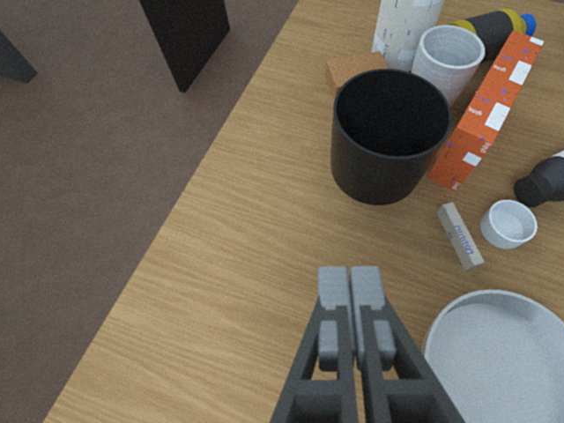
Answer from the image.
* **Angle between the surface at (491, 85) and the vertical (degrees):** 90
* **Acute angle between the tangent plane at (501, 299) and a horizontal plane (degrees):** 82
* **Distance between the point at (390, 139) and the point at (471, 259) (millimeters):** 153
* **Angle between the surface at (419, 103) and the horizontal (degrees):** 89
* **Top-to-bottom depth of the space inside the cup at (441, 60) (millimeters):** 64
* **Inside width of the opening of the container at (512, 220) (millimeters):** 39
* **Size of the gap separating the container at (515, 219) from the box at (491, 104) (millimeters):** 34
